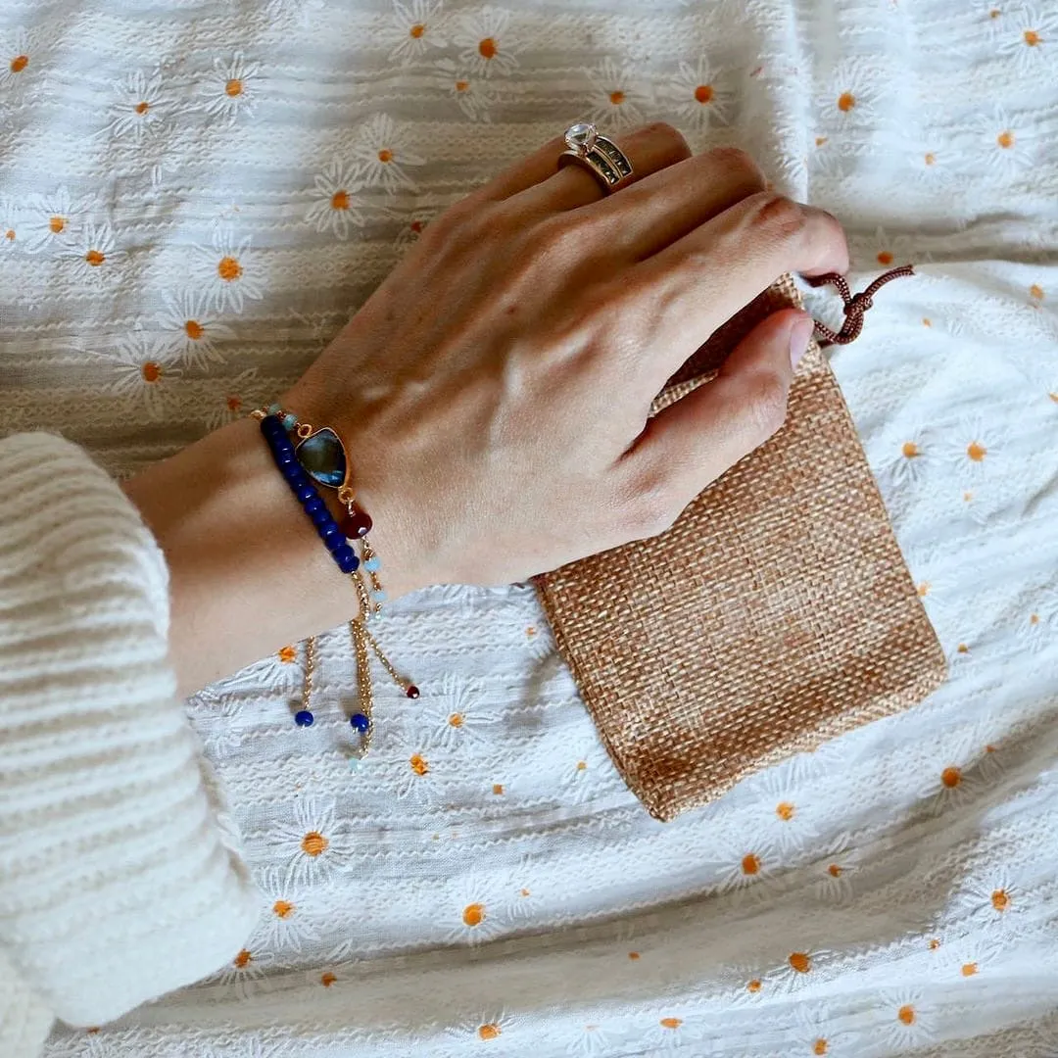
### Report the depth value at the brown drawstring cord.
379 millimeters from the camera.

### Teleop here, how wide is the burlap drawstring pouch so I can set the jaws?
Just about 91 millimeters.

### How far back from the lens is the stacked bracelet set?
It's 343 millimeters away.

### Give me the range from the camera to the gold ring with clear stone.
It's about 367 millimeters away.

